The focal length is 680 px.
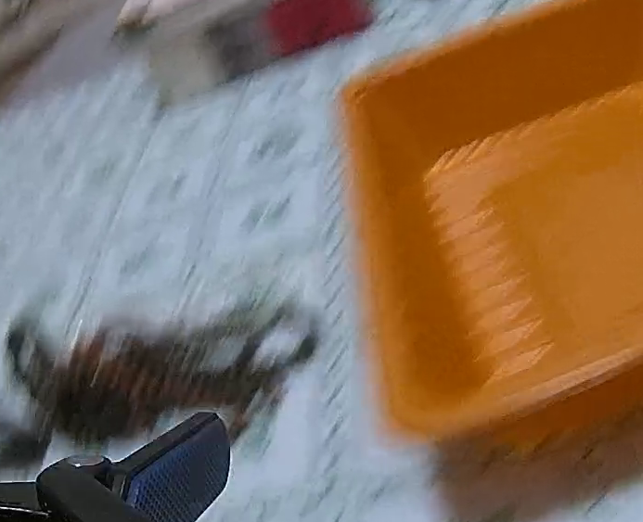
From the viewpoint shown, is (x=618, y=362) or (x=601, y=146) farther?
(x=601, y=146)

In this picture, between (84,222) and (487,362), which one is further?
(84,222)

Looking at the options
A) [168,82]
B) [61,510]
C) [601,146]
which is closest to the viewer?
[61,510]

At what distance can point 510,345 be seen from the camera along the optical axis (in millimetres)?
280

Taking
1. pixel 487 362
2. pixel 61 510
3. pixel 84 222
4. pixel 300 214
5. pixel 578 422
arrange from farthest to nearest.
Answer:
pixel 84 222, pixel 300 214, pixel 487 362, pixel 578 422, pixel 61 510

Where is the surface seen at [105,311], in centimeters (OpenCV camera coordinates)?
(-14.4, 3.2, 44.3)

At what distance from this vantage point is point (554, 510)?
221 millimetres

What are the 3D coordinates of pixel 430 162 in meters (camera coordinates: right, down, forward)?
(0.062, -0.057, 0.398)

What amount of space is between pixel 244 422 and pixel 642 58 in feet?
0.985

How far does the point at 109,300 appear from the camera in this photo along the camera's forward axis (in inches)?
17.73

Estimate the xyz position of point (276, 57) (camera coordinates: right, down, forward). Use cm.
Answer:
(-4.7, -19.0, 63.7)

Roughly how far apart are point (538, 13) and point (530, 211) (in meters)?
0.120

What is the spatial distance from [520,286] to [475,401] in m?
0.117

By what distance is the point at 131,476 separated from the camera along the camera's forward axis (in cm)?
10.0

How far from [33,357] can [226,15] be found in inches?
14.26

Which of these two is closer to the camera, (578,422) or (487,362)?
(578,422)

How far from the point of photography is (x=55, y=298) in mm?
488

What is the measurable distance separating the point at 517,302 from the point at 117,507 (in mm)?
241

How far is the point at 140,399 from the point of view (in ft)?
1.124

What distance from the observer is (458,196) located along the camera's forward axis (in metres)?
0.365

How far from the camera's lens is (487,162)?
37.9 centimetres

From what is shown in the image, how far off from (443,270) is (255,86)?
351 millimetres

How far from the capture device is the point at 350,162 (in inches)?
12.77
